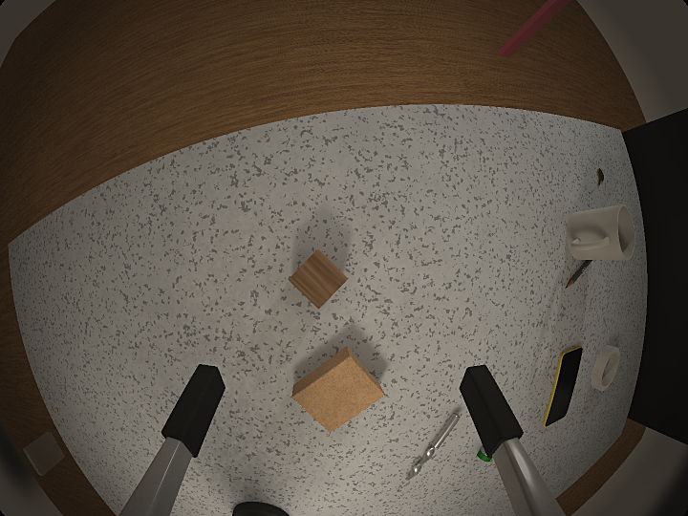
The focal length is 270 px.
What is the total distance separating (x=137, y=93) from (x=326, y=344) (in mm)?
1663

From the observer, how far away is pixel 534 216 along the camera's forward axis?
0.995ft

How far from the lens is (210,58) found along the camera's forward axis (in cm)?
100.5

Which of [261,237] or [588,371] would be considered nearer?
[261,237]

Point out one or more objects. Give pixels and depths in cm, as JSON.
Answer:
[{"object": "block", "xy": [317, 279], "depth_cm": 23.0}, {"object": "key", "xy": [600, 176], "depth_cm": 32.8}, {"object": "phone", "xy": [563, 385], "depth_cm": 30.7}, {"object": "mug", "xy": [601, 229], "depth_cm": 24.3}, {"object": "pencil", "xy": [578, 272], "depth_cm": 30.7}, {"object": "box", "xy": [337, 390], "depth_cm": 24.1}]

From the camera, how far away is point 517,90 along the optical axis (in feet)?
4.013

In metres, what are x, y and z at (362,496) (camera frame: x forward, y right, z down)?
(0.274, 0.027, 0.344)

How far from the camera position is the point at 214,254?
0.255 metres

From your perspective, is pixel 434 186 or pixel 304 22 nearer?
pixel 434 186

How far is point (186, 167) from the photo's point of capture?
25.1 centimetres

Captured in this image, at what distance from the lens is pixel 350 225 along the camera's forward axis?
0.272 meters

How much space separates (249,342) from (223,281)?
70 mm

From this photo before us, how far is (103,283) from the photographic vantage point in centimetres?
23.5

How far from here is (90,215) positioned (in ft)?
0.761

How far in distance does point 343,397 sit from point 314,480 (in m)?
0.162

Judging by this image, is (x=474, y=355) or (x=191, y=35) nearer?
(x=474, y=355)

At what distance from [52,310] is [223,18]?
5.653 ft

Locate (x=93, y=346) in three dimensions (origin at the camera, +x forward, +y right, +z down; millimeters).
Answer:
(231, -340, 120)
